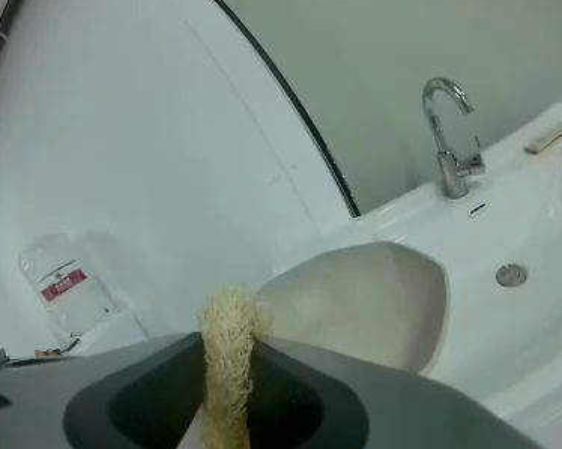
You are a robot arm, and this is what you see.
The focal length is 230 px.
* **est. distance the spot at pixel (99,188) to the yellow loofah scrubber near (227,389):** 91.7 cm
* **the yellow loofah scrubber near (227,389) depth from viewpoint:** 9.2 cm
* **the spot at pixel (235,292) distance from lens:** 10.7 cm
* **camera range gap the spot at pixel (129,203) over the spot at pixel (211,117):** 12.7 cm
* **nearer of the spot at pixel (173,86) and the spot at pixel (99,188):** the spot at pixel (173,86)
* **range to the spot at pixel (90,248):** 79.9 cm
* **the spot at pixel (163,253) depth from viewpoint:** 73.2 cm
